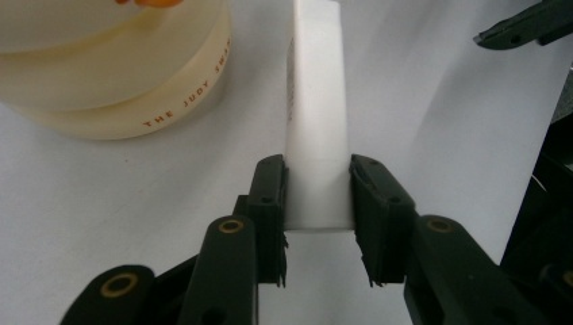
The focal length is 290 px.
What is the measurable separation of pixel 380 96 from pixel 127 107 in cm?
12.1

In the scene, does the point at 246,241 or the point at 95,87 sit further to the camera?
the point at 95,87

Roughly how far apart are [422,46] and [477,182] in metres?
0.082

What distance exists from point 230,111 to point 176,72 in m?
0.046

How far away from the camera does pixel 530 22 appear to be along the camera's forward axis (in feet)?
0.347

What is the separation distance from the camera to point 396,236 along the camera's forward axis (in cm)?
7.0

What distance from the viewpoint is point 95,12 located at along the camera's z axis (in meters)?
0.062

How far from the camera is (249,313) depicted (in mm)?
48

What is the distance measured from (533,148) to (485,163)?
32 millimetres

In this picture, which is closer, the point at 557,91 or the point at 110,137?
the point at 110,137

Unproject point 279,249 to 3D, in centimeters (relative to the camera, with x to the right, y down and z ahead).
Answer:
(-0.2, 2.1, 7.1)

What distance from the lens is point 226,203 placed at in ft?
0.446

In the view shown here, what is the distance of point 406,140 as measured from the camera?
155 millimetres

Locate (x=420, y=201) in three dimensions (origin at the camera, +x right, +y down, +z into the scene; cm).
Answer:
(6.8, 1.9, 14.9)

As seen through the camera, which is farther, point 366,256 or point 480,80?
point 480,80

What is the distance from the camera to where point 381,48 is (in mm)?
164

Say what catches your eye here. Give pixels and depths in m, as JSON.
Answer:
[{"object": "white bar", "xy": [315, 122], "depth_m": 0.085}]

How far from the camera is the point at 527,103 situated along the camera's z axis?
169mm
